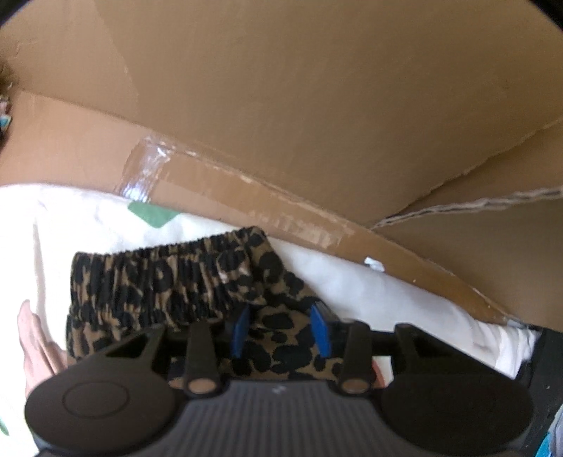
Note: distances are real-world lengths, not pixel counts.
1. how far apart the spot at 263,276 and the spot at 455,395
128 mm
2. Is the spot at 308,433 located more distant from the camera compared to the spot at 264,327?
No
3. From this vantage point, how far off is the spot at 455,395?
43 mm
4. Distance from camera: which is greater, the spot at 263,276 or the spot at 360,406?
The spot at 263,276
5. What is the Euclidean distance between the spot at 360,406 and the spot at 187,420?
37 mm
6. What is the distance between the camera and the spot at 217,382?
56 mm
